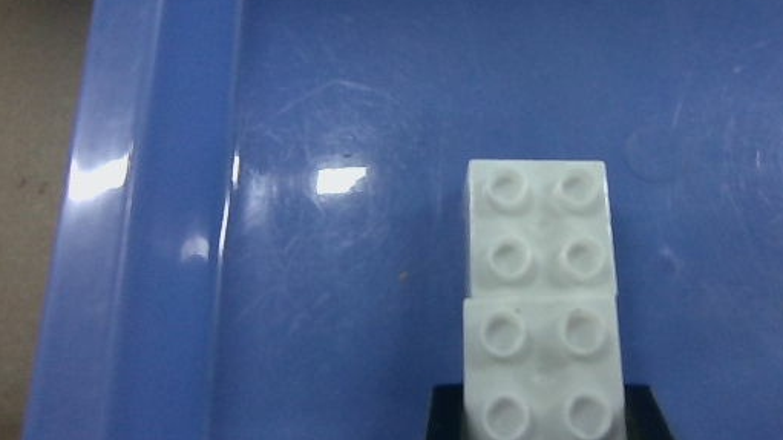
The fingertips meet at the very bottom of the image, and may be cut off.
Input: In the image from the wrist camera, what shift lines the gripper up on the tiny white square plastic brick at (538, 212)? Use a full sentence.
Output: For the TCP to aim directly at the tiny white square plastic brick at (538, 212), the required in-plane correction is 0.001 m to the left and 0.050 m up.
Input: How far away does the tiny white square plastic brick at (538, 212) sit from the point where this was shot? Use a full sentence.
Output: From the lens, the tiny white square plastic brick at (538, 212) is about 0.159 m away.
